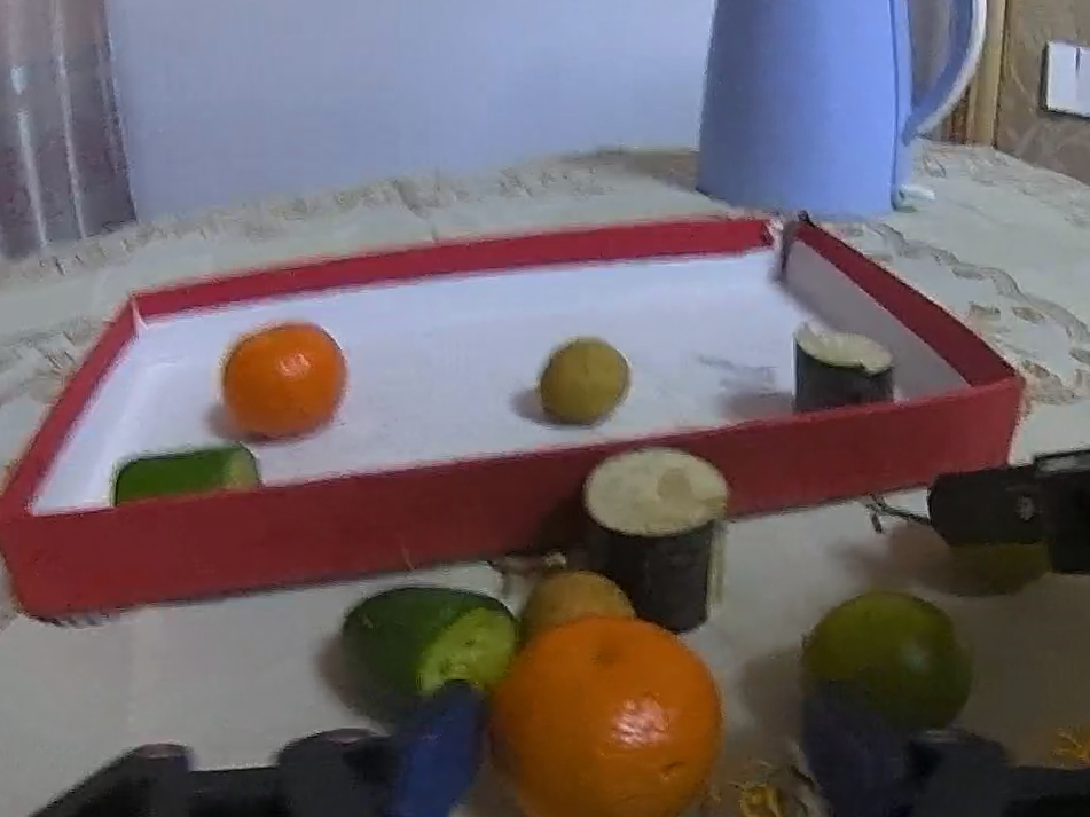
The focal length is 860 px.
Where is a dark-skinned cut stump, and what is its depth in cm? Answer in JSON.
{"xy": [655, 536], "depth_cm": 19.1}
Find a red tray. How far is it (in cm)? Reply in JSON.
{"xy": [487, 509], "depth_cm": 21.7}
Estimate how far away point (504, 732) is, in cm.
14.6
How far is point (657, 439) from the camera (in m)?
0.221
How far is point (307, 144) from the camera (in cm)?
112.6
